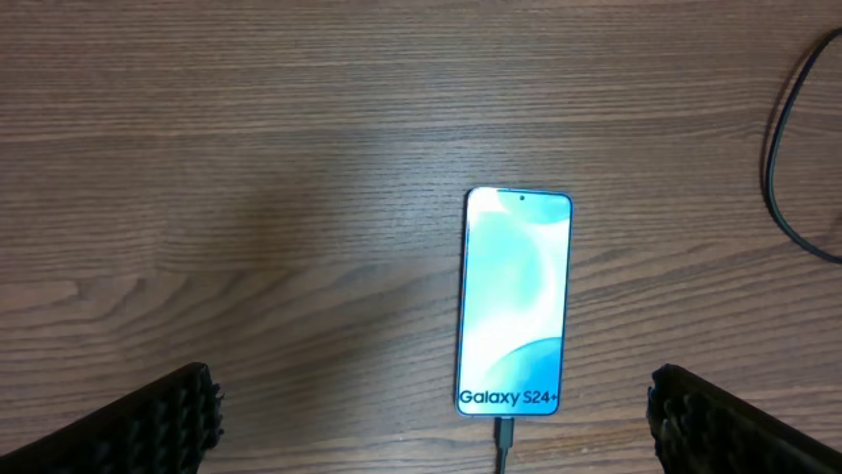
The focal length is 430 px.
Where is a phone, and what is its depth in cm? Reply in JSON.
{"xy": [519, 229], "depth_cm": 29.4}
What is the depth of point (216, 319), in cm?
27.8
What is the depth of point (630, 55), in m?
0.310
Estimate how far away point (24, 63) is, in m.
0.259
